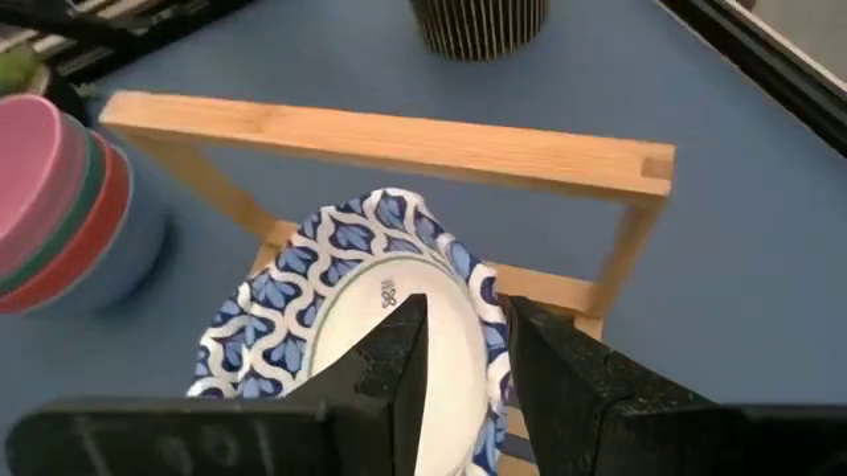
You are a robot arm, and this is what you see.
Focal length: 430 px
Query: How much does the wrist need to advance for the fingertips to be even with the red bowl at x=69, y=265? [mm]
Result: 163 millimeters along the approach axis.
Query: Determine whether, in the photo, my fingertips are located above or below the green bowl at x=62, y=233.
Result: The fingertips appear below the green bowl at x=62, y=233 in the photo.
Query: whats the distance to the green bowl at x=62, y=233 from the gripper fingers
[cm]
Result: It measures 29.7 centimeters.
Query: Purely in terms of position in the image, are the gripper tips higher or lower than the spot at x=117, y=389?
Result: The gripper tips are higher in the image.
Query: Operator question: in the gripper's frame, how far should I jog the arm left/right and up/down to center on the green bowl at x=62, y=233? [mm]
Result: It's 246 millimeters left and 37 millimeters down in the gripper's frame.
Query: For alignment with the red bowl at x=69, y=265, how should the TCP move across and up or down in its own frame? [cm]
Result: The in-plane displacement from the gripper axis to the red bowl at x=69, y=265 amounts to 24.8 centimeters left and 6.0 centimeters down.
